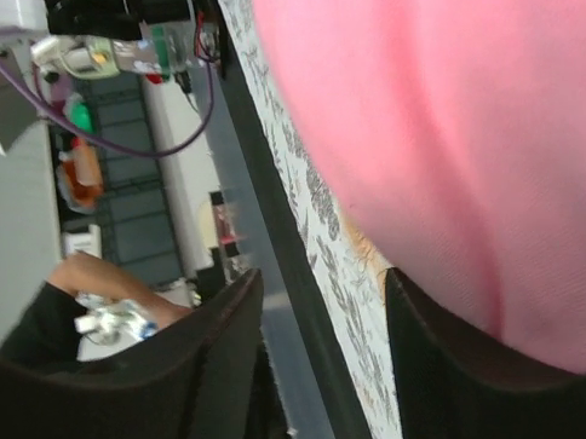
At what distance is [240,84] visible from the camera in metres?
0.407

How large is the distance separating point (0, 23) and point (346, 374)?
41.9 centimetres

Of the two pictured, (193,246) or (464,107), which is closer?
(464,107)

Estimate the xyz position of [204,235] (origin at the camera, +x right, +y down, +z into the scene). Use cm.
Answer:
(-43.1, 7.7, 236.2)

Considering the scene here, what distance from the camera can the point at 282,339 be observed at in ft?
1.762

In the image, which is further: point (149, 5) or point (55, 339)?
point (55, 339)

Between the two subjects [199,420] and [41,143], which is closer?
[199,420]

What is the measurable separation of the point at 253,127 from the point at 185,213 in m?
2.095

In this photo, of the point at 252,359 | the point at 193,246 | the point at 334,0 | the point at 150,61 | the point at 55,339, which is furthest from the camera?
the point at 193,246

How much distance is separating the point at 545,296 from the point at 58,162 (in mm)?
2830

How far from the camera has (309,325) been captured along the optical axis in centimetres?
36.5

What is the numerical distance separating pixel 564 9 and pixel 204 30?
0.466 metres

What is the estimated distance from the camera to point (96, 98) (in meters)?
2.548

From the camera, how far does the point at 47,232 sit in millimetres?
2476

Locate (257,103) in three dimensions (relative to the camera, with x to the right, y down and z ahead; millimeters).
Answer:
(-26, -86, 355)

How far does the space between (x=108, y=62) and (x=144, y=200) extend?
5.570ft

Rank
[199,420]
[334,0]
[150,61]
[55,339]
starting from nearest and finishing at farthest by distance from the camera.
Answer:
[199,420], [334,0], [150,61], [55,339]

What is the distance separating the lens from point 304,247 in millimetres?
319

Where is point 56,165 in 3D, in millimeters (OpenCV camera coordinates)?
(-1248, -288, 2593)

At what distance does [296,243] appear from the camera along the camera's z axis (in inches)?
13.53

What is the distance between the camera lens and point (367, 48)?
0.317ft

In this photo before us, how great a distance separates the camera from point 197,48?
0.489 m

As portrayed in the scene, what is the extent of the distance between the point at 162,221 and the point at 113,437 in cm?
252.6
